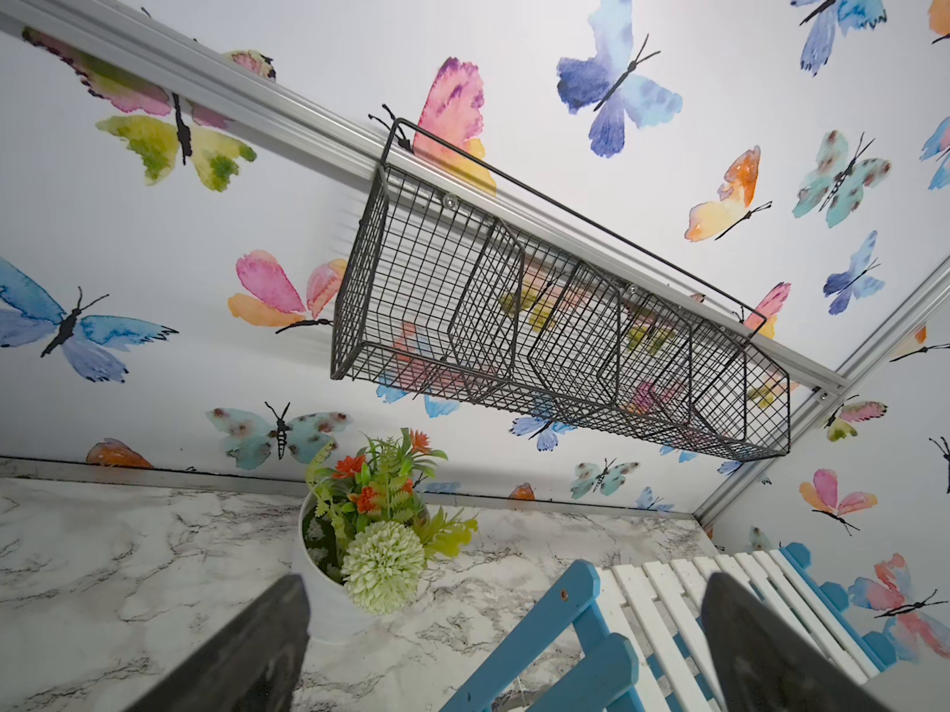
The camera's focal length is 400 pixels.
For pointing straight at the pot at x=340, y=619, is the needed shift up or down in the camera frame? The answer is down.
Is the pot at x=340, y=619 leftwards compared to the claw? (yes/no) Yes
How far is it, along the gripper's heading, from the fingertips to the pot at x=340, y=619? 16.1 cm more.
